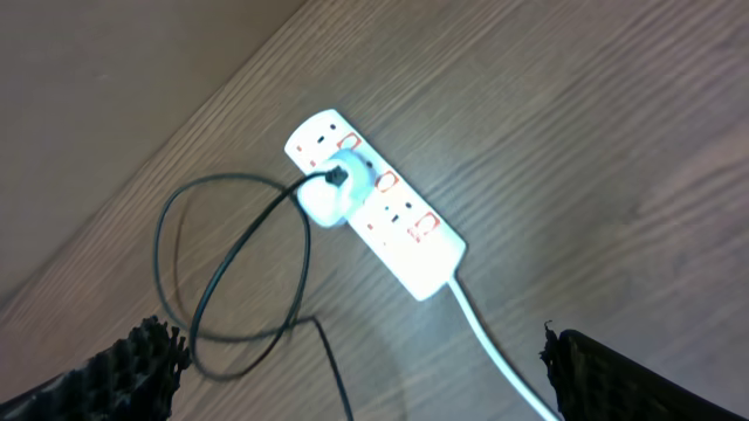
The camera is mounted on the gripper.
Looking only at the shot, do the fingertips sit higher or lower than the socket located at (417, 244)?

Lower.

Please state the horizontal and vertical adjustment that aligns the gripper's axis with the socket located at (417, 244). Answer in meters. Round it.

Right by 0.04 metres, then down by 0.10 metres.

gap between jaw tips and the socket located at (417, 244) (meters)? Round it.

Approximately 0.25 metres.

